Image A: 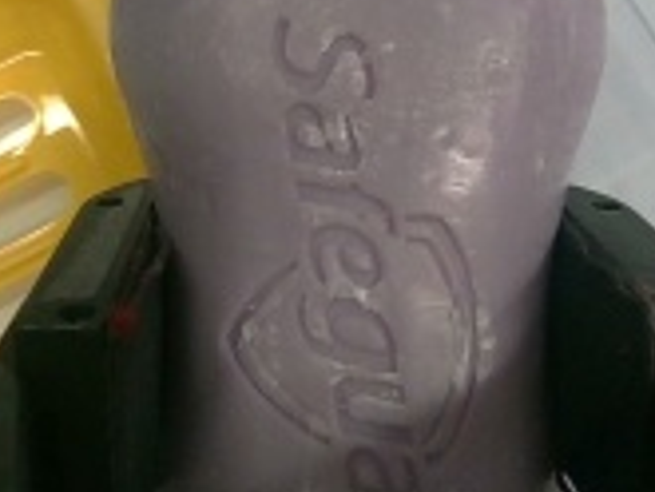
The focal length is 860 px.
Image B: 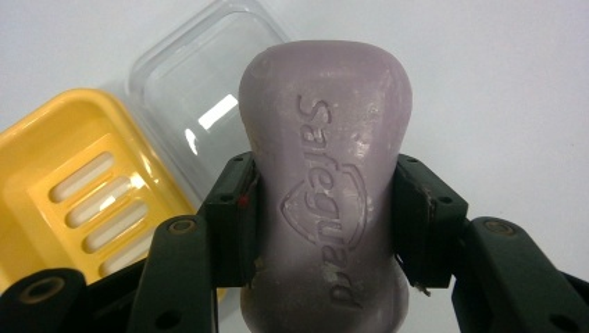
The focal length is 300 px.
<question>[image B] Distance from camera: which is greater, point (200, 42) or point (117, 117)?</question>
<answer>point (200, 42)</answer>
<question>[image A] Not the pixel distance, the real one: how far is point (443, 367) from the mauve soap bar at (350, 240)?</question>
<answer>approx. 1.3 centimeters</answer>
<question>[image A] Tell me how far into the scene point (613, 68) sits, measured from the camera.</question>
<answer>approx. 18.5 centimeters</answer>
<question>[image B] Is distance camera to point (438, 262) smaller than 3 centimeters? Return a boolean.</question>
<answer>false</answer>
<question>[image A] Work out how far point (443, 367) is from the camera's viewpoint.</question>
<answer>approx. 7.4 centimeters</answer>
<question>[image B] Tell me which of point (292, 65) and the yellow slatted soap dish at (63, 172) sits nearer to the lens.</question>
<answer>point (292, 65)</answer>
